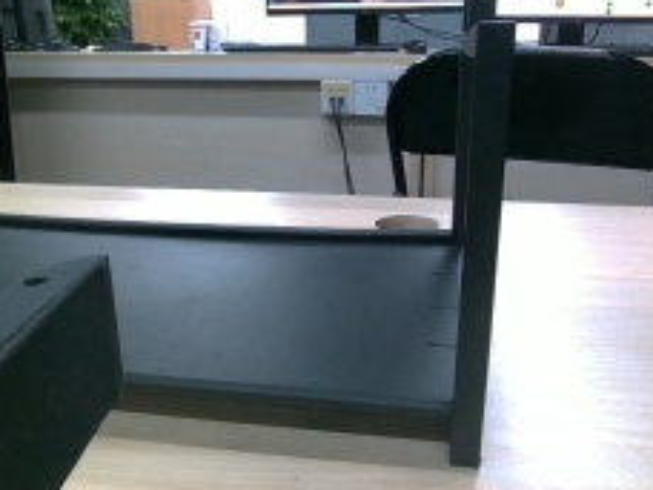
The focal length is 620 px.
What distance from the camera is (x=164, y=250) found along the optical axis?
1.235 ft

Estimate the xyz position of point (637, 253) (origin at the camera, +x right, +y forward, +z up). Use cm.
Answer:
(21.6, 42.2, -0.6)

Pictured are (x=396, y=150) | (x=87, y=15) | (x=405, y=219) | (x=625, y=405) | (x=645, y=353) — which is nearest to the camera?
(x=625, y=405)

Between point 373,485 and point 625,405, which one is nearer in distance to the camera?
point 373,485

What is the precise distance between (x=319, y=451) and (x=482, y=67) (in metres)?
0.135

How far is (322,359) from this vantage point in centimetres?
24.6

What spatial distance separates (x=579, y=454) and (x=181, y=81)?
159.7cm

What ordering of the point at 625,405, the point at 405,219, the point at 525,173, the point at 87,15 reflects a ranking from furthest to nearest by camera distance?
the point at 87,15 > the point at 525,173 > the point at 405,219 > the point at 625,405

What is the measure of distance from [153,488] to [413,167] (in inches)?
58.11

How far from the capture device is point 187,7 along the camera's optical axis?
3.845m

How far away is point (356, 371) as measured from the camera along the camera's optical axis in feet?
0.771

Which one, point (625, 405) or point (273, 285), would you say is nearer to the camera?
point (625, 405)

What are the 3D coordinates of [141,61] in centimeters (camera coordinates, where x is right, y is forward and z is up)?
(-47.9, 163.6, 47.8)

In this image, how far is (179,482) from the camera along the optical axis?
197mm

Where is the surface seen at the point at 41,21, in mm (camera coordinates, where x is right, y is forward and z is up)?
(-972, 2156, 766)

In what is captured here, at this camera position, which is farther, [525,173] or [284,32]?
[284,32]

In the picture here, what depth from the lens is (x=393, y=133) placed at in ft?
3.368

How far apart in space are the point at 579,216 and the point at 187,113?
52.60 inches

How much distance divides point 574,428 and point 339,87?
4.736ft

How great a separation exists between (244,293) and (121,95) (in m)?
1.522

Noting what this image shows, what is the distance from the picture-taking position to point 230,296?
12.19 inches

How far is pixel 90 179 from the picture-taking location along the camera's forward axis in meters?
1.778

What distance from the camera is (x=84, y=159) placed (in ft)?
5.764
